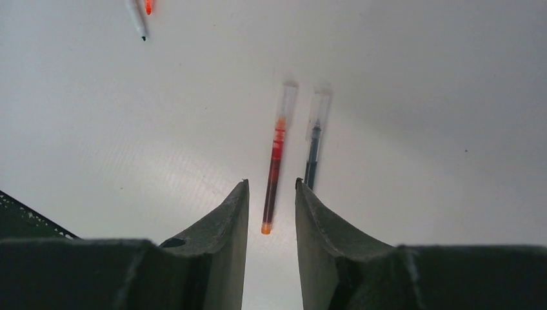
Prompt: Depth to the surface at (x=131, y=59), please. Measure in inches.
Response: Estimated at 11.0 inches.

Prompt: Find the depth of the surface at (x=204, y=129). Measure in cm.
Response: Its depth is about 27.7 centimetres.

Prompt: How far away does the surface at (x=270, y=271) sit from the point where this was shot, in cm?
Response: I'd estimate 28.7 centimetres.

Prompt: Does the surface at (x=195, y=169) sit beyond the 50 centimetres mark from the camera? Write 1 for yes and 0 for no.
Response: 0

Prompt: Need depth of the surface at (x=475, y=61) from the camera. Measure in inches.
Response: 9.1 inches.

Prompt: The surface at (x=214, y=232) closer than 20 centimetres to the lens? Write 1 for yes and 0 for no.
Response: 1

